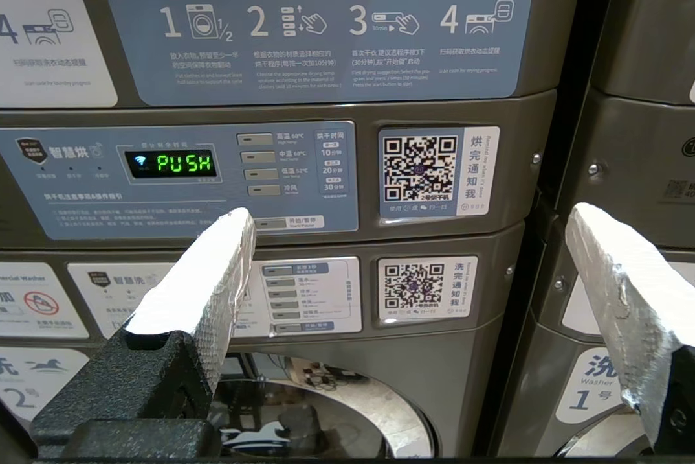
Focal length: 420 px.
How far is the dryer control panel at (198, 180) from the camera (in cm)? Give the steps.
Real size ~ 27.9 cm
Opposite edges: (18, 184), (355, 177)
Size in the image = sqrt((355 - 18)**2 + (184 - 177)**2) = 337 px
Distance = focal length * real size / size in the image = 420 * 27.9 / 337 = 34.8 cm
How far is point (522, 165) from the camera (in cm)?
37.4
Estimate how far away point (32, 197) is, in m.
0.354
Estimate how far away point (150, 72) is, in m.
0.300
